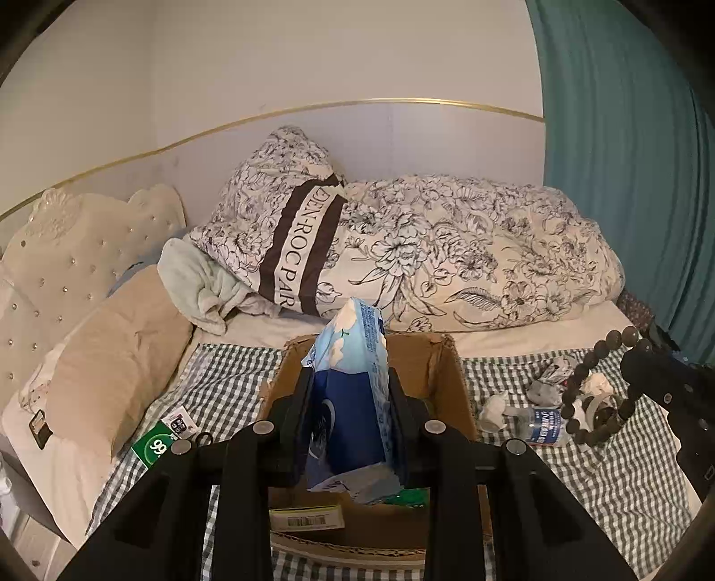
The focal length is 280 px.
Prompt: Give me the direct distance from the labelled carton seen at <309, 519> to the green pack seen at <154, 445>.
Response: The distance is about 26.4 centimetres.

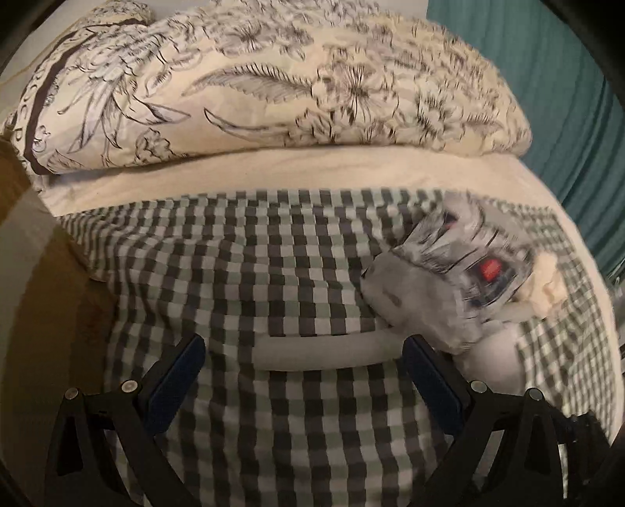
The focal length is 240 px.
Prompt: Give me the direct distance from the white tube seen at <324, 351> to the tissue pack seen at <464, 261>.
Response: The distance is about 9.4 centimetres.

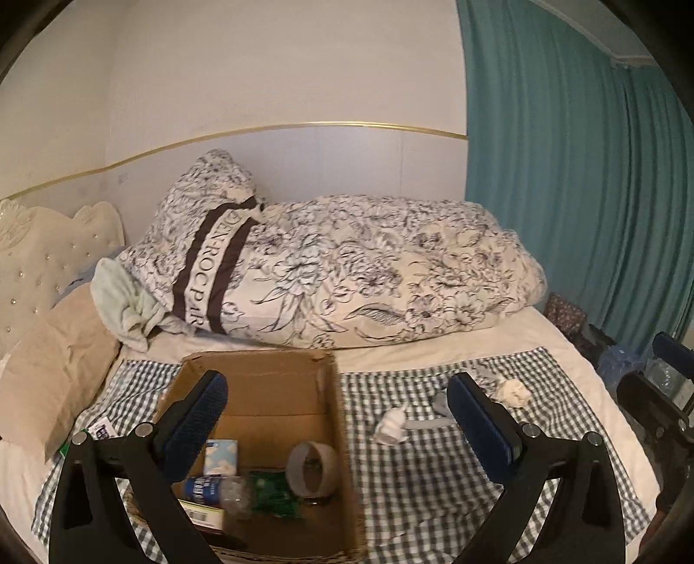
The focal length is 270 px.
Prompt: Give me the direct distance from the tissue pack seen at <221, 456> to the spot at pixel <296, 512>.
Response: The distance is about 14.1 centimetres.

